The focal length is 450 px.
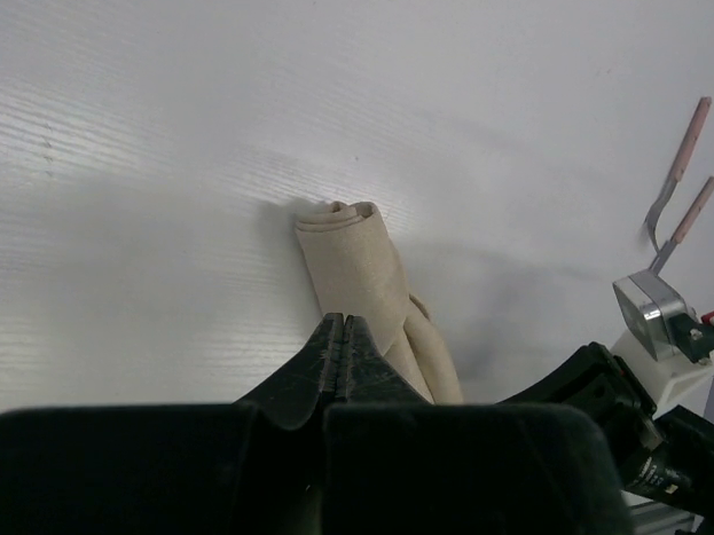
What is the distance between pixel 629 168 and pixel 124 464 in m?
0.568

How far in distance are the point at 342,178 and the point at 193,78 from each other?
0.111 meters

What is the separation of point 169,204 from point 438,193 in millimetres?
201

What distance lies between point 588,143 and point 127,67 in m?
0.410

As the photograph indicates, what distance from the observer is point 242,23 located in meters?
0.265

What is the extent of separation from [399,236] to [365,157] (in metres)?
0.066

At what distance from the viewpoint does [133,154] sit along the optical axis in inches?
9.74

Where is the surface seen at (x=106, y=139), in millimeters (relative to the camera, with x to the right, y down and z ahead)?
(-134, -68, 240)

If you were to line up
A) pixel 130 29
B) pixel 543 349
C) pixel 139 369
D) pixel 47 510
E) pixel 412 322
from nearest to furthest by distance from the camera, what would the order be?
pixel 47 510 < pixel 130 29 < pixel 139 369 < pixel 412 322 < pixel 543 349

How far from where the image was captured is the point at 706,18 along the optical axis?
0.517 metres

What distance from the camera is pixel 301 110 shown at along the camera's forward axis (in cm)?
29.2

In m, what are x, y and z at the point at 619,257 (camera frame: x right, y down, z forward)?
(0.300, -0.012, 0.504)

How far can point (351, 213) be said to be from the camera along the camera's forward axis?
276 millimetres

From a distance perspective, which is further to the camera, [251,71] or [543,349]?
[543,349]

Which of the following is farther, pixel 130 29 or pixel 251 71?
pixel 251 71

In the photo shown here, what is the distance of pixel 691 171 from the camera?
55.4 cm

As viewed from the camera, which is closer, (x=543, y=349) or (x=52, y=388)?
(x=52, y=388)

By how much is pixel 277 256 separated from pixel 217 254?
0.040 m

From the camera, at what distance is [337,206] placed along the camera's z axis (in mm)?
310

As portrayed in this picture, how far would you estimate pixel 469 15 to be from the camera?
0.347 m

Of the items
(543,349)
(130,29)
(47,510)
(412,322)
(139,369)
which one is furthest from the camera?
(543,349)

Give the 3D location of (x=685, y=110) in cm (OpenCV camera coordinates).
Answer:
(39.2, -18.7, 52.6)

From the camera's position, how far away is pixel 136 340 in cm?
26.2
